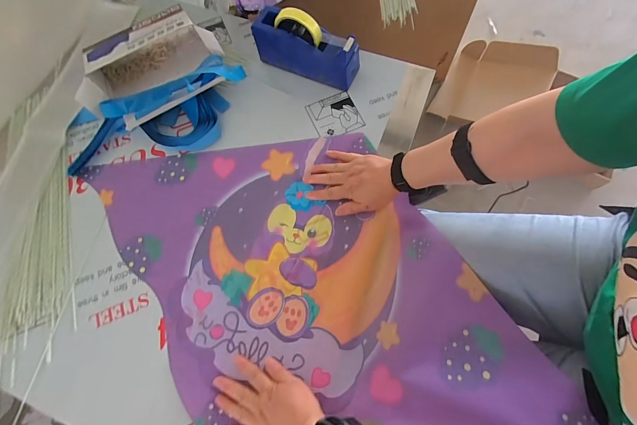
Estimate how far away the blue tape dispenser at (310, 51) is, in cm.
62.9
